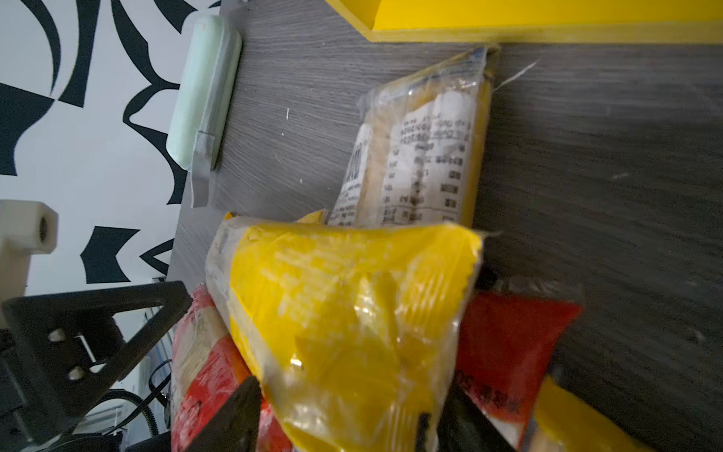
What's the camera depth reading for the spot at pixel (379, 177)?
0.128 meters
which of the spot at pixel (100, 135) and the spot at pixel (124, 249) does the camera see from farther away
The spot at pixel (124, 249)
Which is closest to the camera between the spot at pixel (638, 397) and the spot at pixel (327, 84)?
The spot at pixel (638, 397)
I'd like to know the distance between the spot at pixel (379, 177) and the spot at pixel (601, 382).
0.113 meters
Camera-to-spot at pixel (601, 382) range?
0.106 meters
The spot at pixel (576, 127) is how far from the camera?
0.118 meters
